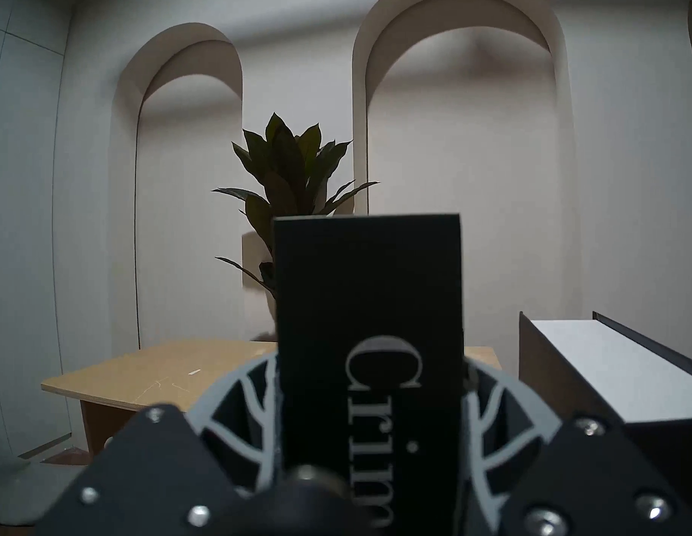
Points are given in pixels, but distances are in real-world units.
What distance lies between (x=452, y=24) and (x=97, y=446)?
1974 mm

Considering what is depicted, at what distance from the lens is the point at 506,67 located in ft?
4.443

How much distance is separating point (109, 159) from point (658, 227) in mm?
2372

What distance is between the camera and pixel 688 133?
1.015m

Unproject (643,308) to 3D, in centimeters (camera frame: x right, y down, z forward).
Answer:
(99.9, 14.6, 109.8)

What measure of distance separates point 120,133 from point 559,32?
6.759ft

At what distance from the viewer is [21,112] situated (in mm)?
1617

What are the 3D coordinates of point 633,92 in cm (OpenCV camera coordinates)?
(99.0, -60.4, 106.8)

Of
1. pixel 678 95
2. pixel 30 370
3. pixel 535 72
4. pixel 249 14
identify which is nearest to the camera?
pixel 678 95

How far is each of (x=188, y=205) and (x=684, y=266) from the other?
82.78 inches

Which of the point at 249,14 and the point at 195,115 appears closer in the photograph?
the point at 249,14

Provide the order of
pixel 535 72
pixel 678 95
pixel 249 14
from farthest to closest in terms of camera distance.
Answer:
1. pixel 249 14
2. pixel 535 72
3. pixel 678 95

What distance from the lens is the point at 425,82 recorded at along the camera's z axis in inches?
57.50

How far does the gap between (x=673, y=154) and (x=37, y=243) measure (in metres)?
2.841

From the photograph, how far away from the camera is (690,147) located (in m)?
1.016

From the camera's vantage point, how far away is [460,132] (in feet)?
4.683

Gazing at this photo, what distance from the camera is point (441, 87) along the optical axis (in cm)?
144.2

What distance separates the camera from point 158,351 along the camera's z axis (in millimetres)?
1262

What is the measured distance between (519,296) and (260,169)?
107.2 centimetres

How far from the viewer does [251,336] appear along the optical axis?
1536mm

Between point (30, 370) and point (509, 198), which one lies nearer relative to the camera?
point (509, 198)

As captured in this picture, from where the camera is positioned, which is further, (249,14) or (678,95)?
(249,14)

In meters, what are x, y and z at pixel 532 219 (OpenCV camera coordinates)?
(0.722, -0.183, 1.357)
